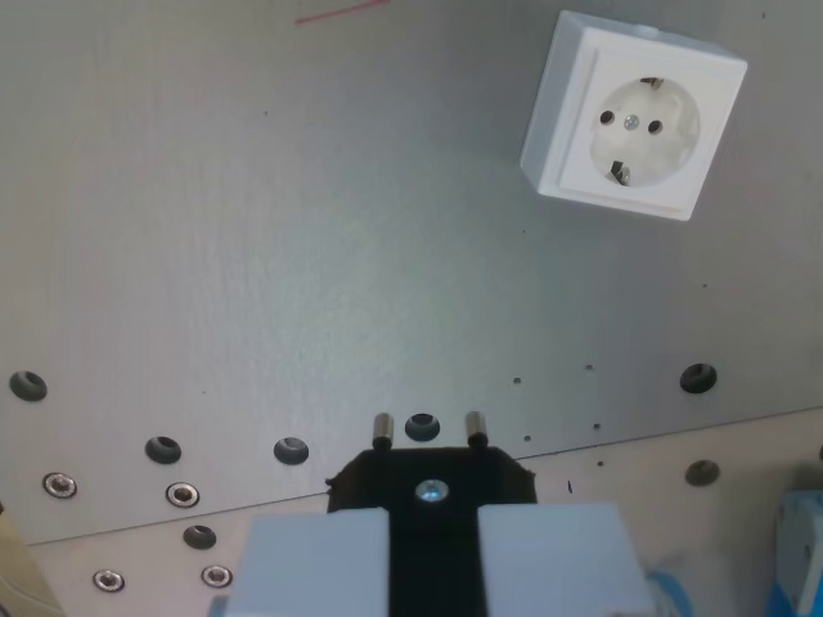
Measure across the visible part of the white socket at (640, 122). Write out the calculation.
Physical size ≈ 7.2 cm
Opposite edges: (539, 95), (718, 143)
Size in the image = √((718 − 539)² + (143 − 95)²) = 185 px
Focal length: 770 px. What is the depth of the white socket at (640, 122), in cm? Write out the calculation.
Depth = focal length × physical size / size in the image = 770 × 7.2 / 185 = 30.0 cm
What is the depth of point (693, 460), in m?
0.421
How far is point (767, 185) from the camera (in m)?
0.350
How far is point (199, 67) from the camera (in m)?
0.324
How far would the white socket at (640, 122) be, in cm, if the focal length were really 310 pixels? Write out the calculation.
Depth = focal length × physical size / size in the image = 310 × 7.2 / 185 = 12.1 cm
